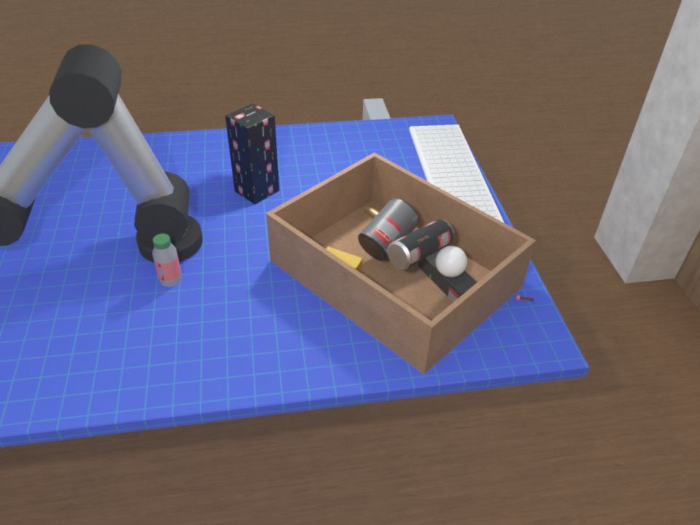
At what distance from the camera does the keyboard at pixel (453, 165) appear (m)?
1.51m.
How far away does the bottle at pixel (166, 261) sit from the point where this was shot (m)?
1.17m or so.
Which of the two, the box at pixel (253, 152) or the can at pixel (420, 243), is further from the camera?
The box is farther.
